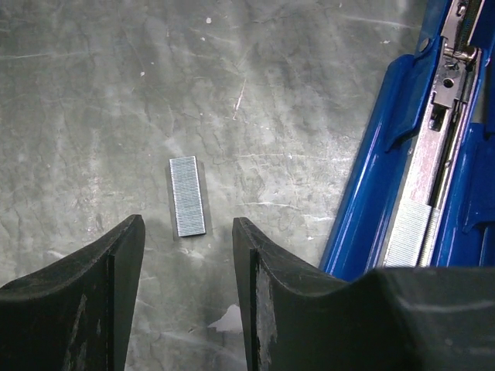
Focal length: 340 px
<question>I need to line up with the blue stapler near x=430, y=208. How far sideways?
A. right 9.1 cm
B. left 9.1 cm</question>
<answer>A</answer>
